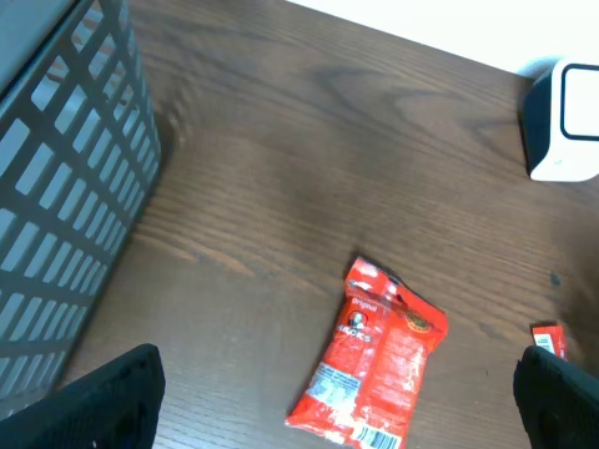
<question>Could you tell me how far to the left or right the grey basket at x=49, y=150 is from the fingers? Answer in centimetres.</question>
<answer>About 14.4 cm left, I think.</answer>
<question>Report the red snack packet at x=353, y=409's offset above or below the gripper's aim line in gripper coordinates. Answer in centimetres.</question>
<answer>Go 23.4 cm down.</answer>
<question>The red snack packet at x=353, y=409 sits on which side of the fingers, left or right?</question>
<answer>Right, as far as I can tell.</answer>
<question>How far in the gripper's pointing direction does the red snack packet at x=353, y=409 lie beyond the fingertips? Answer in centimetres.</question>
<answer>Still 18.0 cm.</answer>
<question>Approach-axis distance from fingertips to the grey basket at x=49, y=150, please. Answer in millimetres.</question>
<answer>That'd be 126 mm.</answer>
